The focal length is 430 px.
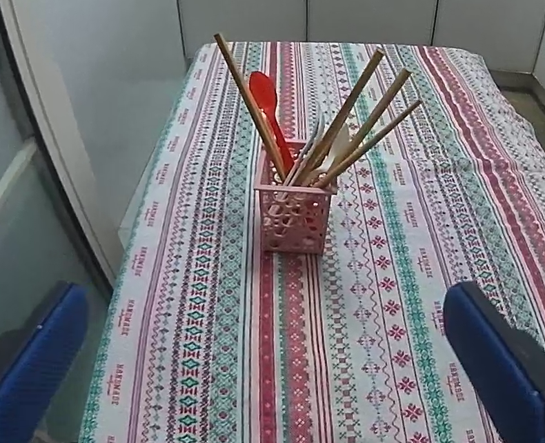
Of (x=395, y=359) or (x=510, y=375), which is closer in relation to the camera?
(x=510, y=375)

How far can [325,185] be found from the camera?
360 mm

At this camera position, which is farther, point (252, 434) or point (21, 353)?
point (252, 434)

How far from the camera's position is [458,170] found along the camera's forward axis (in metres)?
0.49

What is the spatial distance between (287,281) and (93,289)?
0.29 m

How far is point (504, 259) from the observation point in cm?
41.2

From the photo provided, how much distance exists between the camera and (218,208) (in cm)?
45.8

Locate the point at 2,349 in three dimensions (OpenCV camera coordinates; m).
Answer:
(-0.062, 0.032, 0.081)

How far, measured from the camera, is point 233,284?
0.41 metres

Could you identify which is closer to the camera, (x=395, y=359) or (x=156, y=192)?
(x=395, y=359)

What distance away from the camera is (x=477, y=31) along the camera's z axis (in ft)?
3.69

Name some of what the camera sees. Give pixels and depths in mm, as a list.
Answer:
- red spoon (268, 103): 379 mm
- patterned tablecloth (392, 282): 403 mm
- pink perforated utensil holder (294, 212): 384 mm

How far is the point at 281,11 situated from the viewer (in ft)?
3.59

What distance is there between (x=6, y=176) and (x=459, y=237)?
0.46 metres

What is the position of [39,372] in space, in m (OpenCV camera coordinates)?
(-0.055, 0.038, 0.087)

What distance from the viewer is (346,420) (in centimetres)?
32.6

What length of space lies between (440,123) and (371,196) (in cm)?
17.4

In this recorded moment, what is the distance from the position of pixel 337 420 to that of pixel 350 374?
43 mm
